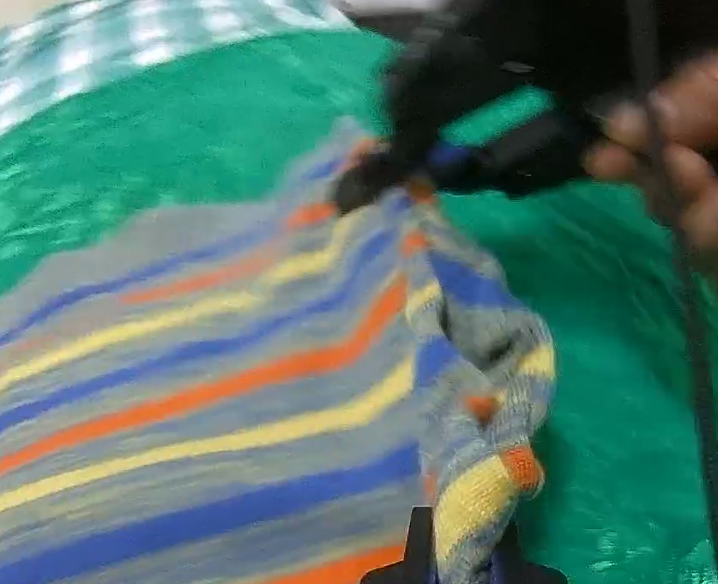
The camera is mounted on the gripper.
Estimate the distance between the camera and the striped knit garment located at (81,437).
16.6 centimeters
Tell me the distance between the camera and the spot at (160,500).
14.2 centimeters
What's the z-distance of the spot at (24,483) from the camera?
14.8 centimeters
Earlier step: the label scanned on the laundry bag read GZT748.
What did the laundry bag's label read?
The laundry bag's label read GZT748.
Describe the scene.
A grey knit fabric item with blue, orange and yellow stripes is bunched up over a green surface. Black gripper-like parts hold it near the top, and a person's fingers show at the right edge. A pale green and white checked cloth is in the upper left corner.
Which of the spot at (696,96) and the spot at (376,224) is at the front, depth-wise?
the spot at (696,96)
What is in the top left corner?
A green and white checked cloth
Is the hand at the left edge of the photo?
No, the hand is at the right edge.
